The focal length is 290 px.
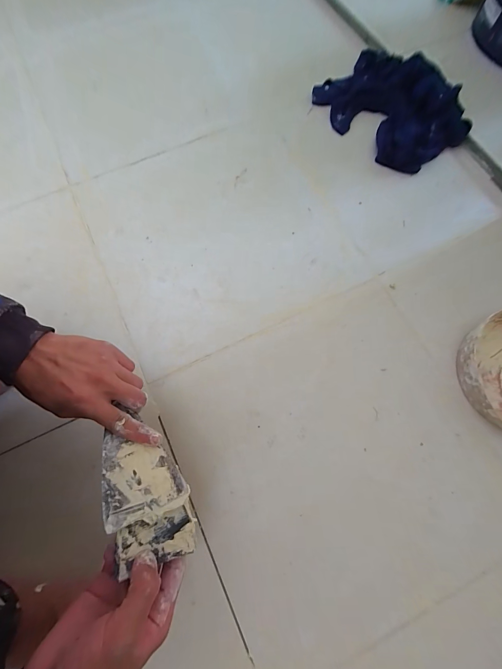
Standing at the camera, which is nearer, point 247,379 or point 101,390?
point 101,390

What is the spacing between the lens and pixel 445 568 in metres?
0.353

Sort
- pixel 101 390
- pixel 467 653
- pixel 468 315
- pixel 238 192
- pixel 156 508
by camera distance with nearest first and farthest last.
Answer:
pixel 156 508, pixel 101 390, pixel 467 653, pixel 468 315, pixel 238 192

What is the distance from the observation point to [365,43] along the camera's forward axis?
2.300 feet

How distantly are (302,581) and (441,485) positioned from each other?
21.9 centimetres

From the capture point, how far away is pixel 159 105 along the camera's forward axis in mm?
803

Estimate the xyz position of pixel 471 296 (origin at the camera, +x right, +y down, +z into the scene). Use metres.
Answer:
(0.353, -0.061, 0.458)

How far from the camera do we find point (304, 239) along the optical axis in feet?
1.622

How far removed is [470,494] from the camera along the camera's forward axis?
1.252 feet

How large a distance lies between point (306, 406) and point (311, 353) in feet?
0.261

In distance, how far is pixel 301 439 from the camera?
0.403 m

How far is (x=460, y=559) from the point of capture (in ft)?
1.169

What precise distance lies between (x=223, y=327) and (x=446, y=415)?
349mm

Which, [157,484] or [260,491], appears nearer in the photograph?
[157,484]

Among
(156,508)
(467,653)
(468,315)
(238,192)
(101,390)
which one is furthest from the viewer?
(238,192)

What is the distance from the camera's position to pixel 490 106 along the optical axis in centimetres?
53.0

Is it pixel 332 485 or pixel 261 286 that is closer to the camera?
pixel 332 485

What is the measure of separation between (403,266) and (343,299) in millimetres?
121

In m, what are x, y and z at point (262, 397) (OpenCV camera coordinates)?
(0.017, 0.093, 0.420)

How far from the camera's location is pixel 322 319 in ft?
1.482

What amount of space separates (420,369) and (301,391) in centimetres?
18.2

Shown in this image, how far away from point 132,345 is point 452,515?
497mm

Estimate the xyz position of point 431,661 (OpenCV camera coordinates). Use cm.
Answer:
(20.8, 37.6, 33.0)
